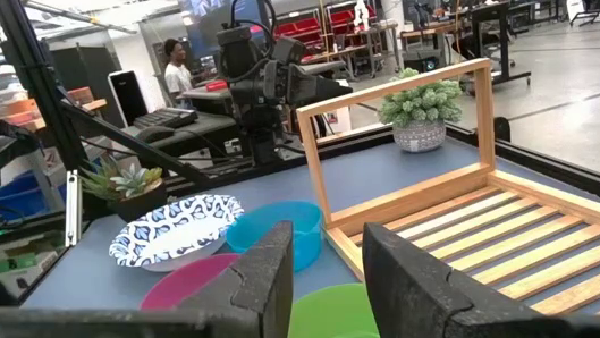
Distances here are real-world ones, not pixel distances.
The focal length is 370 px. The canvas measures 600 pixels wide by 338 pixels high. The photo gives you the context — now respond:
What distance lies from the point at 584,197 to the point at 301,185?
1.420 feet

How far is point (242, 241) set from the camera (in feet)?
1.564

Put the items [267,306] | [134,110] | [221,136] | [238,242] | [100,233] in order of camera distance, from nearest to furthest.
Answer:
[267,306] < [238,242] < [100,233] < [221,136] < [134,110]

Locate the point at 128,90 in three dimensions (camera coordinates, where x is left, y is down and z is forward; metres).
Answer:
(0.828, -0.380, 1.745)

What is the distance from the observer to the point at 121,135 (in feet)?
2.390

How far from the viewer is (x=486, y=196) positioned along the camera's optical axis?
504 millimetres

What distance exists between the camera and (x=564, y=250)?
1.215 feet

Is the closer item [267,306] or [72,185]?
[267,306]

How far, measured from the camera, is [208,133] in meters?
1.075

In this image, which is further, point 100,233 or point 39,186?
point 39,186

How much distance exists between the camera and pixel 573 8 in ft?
16.578

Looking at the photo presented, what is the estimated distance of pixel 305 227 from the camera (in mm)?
477

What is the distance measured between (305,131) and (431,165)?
32.3 cm

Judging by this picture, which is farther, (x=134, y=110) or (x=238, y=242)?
(x=134, y=110)

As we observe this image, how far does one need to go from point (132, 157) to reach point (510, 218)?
67.9 centimetres

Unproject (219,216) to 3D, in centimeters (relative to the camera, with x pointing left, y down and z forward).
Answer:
(13.0, 7.5, 58.3)

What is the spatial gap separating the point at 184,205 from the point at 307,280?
0.283 m

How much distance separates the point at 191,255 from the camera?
1.549 ft

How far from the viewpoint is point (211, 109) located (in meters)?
1.255

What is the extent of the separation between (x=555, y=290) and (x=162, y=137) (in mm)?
997

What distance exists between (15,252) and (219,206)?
552mm

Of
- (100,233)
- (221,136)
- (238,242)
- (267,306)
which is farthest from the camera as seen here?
(221,136)

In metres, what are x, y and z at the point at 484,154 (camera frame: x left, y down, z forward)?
(-0.254, -0.019, 0.507)
